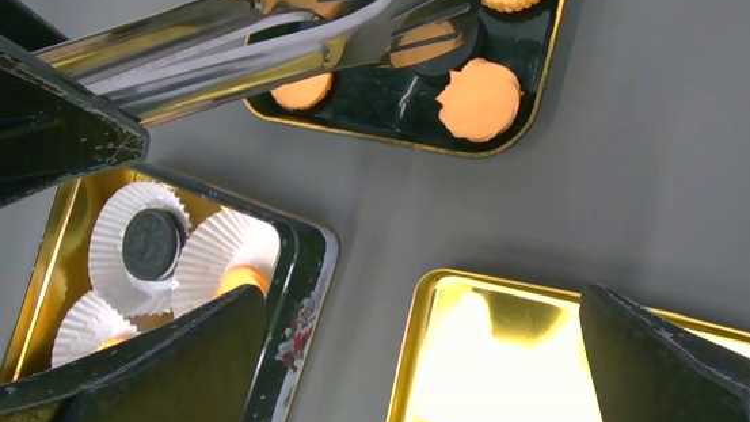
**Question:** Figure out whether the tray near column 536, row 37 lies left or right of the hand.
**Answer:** right

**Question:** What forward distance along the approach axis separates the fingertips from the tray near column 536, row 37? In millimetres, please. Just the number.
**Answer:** 170

